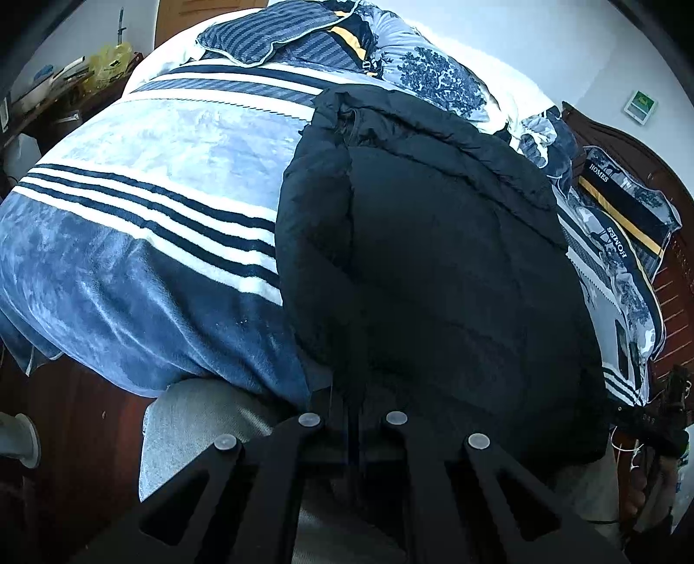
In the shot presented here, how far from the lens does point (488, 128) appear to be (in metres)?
0.672

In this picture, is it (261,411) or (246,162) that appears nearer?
(261,411)

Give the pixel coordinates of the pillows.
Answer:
(277, 34)

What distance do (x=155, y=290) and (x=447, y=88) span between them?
958mm

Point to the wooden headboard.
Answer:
[668, 277]

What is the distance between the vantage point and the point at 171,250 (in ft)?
0.650

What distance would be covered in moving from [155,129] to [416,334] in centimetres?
47.3

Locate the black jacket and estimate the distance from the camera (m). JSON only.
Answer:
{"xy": [433, 269], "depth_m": 0.242}

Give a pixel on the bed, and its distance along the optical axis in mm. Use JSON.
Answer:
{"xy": [143, 208], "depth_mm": 211}

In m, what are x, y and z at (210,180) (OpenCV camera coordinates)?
(-0.154, -0.133, 0.252)

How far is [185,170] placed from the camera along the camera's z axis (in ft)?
0.825

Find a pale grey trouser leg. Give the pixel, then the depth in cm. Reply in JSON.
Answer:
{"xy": [190, 416], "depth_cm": 13.8}

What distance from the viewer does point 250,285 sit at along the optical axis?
20.3 cm

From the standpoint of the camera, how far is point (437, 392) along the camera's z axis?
0.634 ft

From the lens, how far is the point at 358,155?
29.6cm

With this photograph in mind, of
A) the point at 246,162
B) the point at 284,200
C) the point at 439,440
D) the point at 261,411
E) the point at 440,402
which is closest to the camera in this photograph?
the point at 439,440

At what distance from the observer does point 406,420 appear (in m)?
0.076

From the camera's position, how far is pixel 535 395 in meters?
0.223

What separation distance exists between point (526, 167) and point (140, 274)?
56.2 centimetres

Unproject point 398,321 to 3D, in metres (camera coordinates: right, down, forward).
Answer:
(0.041, 0.019, 0.209)

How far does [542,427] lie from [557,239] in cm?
35.0

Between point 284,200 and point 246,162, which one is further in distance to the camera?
point 246,162
